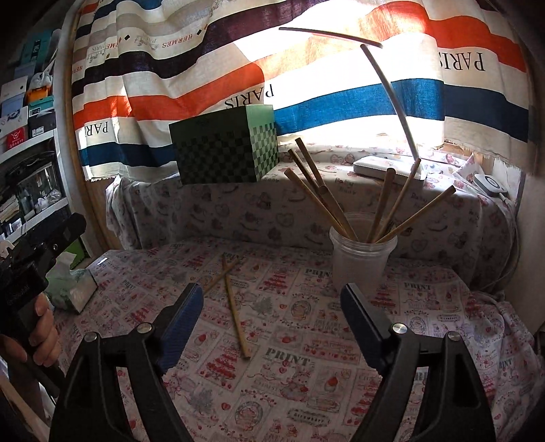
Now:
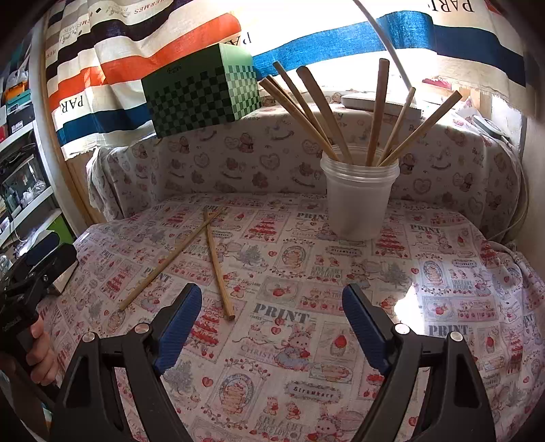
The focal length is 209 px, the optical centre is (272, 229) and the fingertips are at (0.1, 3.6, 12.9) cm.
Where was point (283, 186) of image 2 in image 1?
[295, 242]
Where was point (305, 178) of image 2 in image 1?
[315, 236]
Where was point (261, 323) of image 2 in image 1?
[271, 364]
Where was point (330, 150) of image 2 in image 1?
[338, 225]
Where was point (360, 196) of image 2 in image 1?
[360, 265]
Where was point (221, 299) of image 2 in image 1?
[238, 342]
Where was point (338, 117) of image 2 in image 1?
[348, 186]
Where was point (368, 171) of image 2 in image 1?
[368, 247]
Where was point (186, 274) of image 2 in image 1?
[208, 317]
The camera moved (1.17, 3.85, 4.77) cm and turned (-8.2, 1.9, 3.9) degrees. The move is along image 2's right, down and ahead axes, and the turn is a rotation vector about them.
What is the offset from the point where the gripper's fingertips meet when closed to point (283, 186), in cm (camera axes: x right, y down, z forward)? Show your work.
Match in image 1: (295, 242)
Lens distortion: small
With the camera's turn undone = (295, 242) rotated by (8.2, -1.9, -3.9) degrees = (288, 211)
Parallax in y = 211 - 186 = 25 px
Pixels from centre = 211 - 229 = -18 px
Depth = (focal length * move down - pixels from centre * move ahead) / parallax = (209 * 3.85 - (-18) * 4.77) / 25 = (804.65 - (-85.86)) / 25 = 890.51 / 25 = 35.6 cm
Right of the camera = (x - centre x) * depth / focal length = (283 - 272) * 35.6 / 209 = 1.9 cm
Down from the camera = (y - centre y) * depth / focal length = (186 - 229) * 35.6 / 209 = -7.3 cm
From the fingertips = (right, down, depth) - fingertips = (1.9, -7.3, 35.6) - (0.1, 3.6, 12.9) = (1.8, -10.9, 22.7) cm
Would closing now pinch that exact spot? no
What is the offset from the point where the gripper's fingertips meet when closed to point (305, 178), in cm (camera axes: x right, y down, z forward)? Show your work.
Match in image 1: (315, 236)
Lens distortion: too large to triangulate
Depth ≈ 34.3 cm
Right of the camera ≈ 5.6 cm
Down from the camera ≈ -8.6 cm
From the fingertips = (right, down, depth) - fingertips = (5.6, -8.6, 34.3) - (0.1, 3.6, 12.9) = (5.5, -12.2, 21.4) cm
Would closing now pinch that exact spot? no
